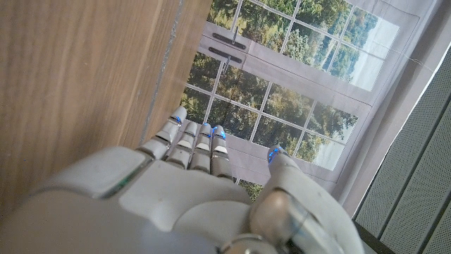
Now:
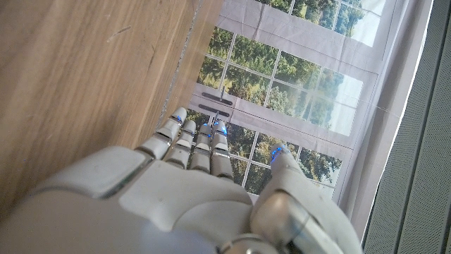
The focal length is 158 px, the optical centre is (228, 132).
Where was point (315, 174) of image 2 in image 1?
[327, 130]
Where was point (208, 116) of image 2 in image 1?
[218, 61]
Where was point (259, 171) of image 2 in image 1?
[269, 123]
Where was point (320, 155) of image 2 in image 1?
[336, 111]
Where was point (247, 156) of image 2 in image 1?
[258, 108]
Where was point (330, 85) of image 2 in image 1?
[359, 29]
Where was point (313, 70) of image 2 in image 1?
[342, 11]
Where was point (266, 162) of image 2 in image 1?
[278, 115]
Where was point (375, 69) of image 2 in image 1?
[418, 10]
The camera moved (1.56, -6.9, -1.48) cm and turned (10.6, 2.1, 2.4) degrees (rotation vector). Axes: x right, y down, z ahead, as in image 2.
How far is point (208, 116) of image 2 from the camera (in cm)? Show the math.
Same point in image 1: (218, 61)
Lens distortion: small, but non-square pixels can throw off triangulation
Estimated depth ≈ 62.4 cm
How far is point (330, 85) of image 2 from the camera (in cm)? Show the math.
Same point in image 1: (359, 29)
Lens distortion: small, but non-square pixels can throw off triangulation
Estimated depth ≈ 67.4 cm
